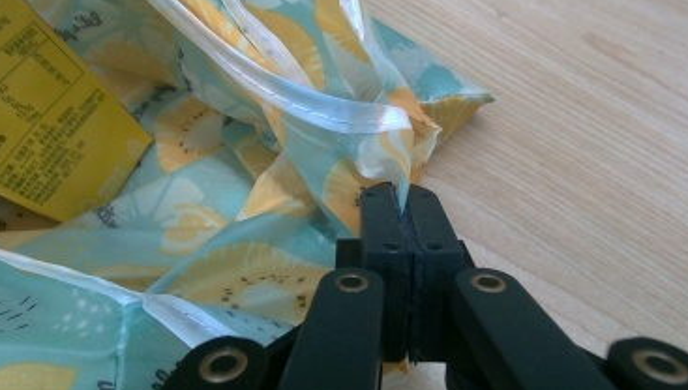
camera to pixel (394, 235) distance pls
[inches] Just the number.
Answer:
3.3
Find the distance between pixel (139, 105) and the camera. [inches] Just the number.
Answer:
6.3
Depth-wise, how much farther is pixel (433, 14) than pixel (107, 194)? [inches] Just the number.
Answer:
1.5
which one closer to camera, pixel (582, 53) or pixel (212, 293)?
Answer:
pixel (212, 293)
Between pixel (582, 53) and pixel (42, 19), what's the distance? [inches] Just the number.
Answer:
7.1
